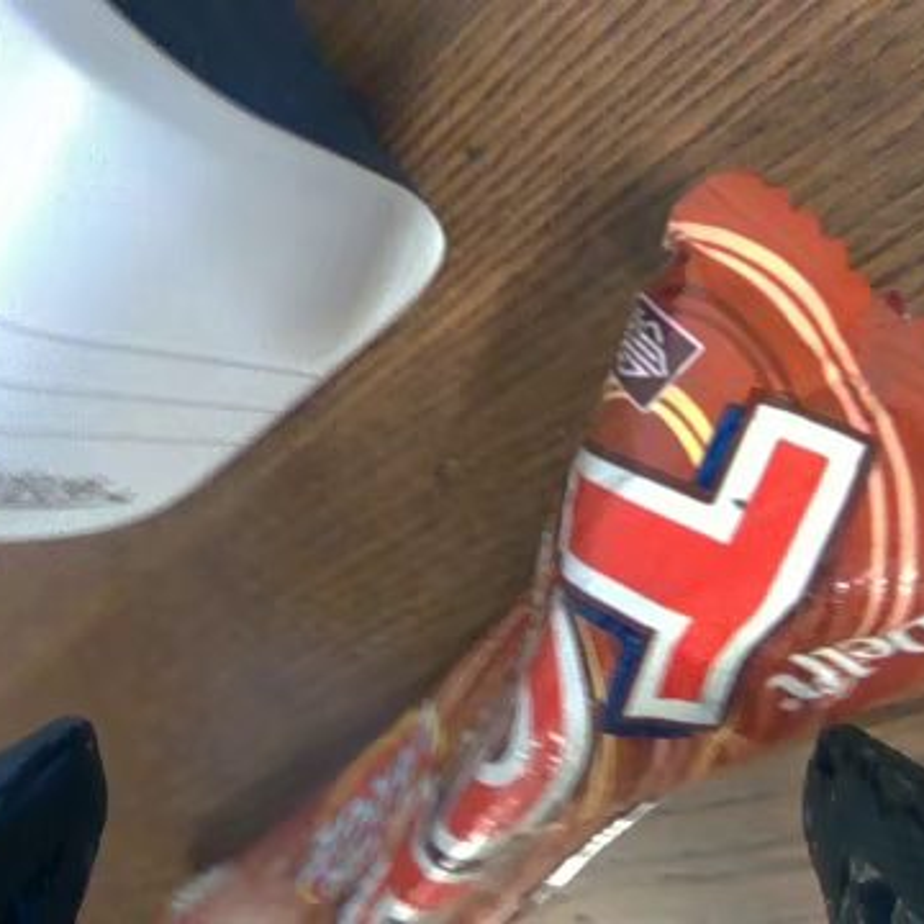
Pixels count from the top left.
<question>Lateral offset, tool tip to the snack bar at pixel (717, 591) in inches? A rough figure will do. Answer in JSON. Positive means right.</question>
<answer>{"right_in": 1}</answer>
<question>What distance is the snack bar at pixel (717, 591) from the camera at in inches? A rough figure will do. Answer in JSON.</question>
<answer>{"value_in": 3}</answer>
